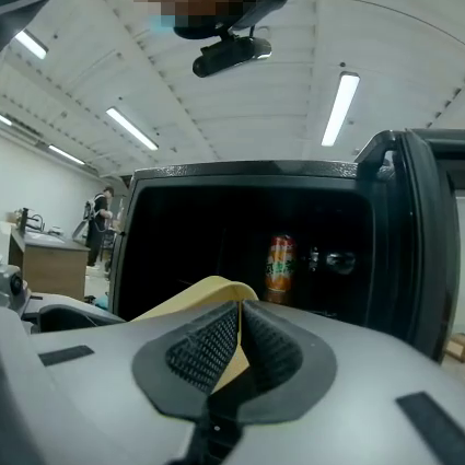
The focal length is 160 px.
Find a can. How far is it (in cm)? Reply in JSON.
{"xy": [279, 259], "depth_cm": 31.4}
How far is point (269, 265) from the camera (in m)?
0.325
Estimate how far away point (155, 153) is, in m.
4.391
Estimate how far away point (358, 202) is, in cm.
15.7
